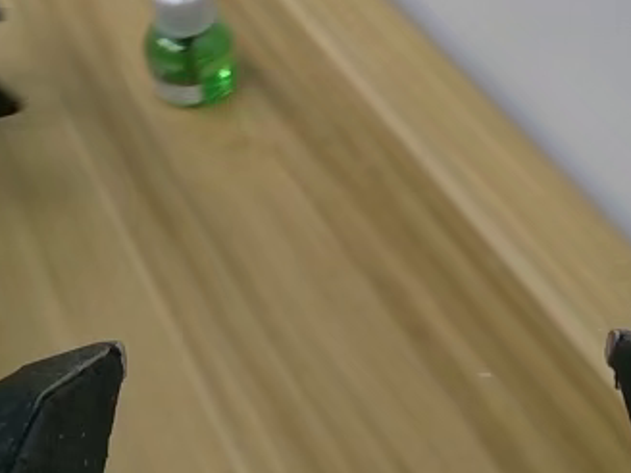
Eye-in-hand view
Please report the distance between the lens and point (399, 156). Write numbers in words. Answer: three hundred sixty-five millimetres
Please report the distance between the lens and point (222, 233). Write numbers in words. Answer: three hundred thirty millimetres
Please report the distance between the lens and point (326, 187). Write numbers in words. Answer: three hundred fifty millimetres
